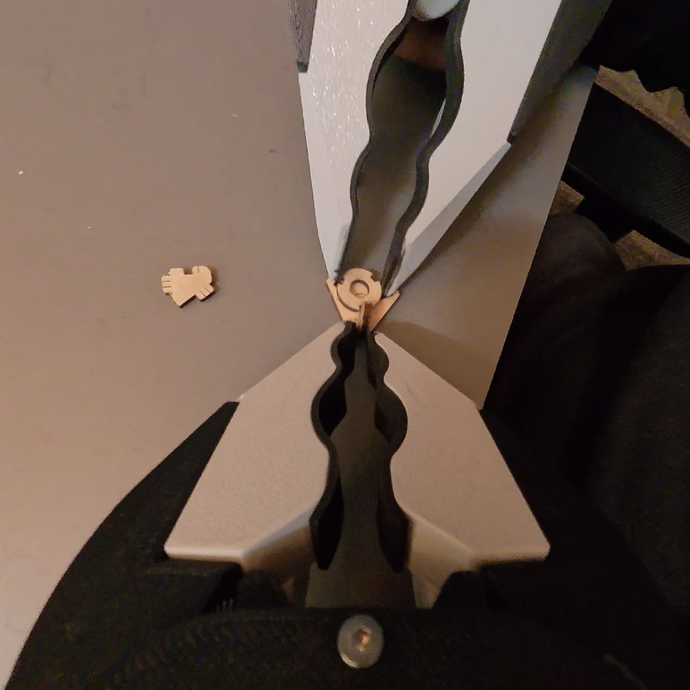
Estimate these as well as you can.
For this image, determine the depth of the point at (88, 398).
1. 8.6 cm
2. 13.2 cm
2. 13.2 cm
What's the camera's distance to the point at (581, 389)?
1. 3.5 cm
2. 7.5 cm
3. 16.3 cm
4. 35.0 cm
3. 16.3 cm
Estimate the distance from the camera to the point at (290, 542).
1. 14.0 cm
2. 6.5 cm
2. 6.5 cm
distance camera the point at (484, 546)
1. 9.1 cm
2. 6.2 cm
2. 6.2 cm
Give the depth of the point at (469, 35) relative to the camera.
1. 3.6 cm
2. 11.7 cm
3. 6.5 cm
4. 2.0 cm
2. 11.7 cm
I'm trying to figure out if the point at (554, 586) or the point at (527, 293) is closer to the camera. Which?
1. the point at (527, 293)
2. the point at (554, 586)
2. the point at (554, 586)
